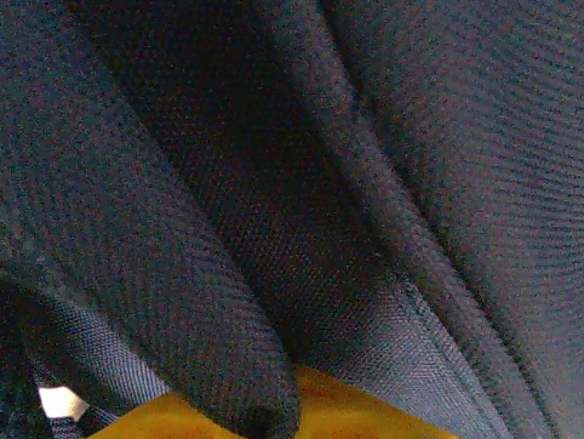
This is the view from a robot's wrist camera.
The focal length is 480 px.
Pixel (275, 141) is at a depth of 0.079 meters.
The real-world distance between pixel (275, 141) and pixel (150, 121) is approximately 0.020 meters.
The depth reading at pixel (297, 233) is 0.085 meters.
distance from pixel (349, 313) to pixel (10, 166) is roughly 0.063 meters
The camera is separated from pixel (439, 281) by 0.084 meters.
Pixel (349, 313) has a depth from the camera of 0.092 meters.
